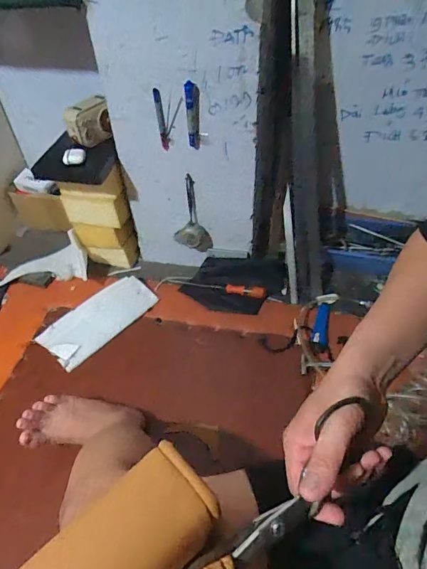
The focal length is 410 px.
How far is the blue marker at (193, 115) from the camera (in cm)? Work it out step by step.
Opposite edges: (191, 80), (196, 149)
True size across the line of sight: about 14.2 cm
Size in the image = sqrt((196 - 191)^2 + (149 - 80)^2) = 69 px
Depth = focal length * true size / size in the image = 410 * 14.2 / 69 = 84.4 cm
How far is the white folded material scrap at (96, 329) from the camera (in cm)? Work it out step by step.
Opposite edges: (52, 355), (144, 284)
True size across the line of sight: about 28.6 cm
Size in the image = sqrt((144 - 52)^2 + (355 - 284)^2) = 116 px
Depth = focal length * true size / size in the image = 410 * 28.6 / 116 = 101.1 cm
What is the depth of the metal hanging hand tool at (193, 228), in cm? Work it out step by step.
Opposite edges: (186, 174), (210, 249)
True size across the line of sight: about 19.2 cm
Size in the image = sqrt((210 - 186)^2 + (249 - 174)^2) = 79 px
Depth = focal length * true size / size in the image = 410 * 19.2 / 79 = 99.6 cm
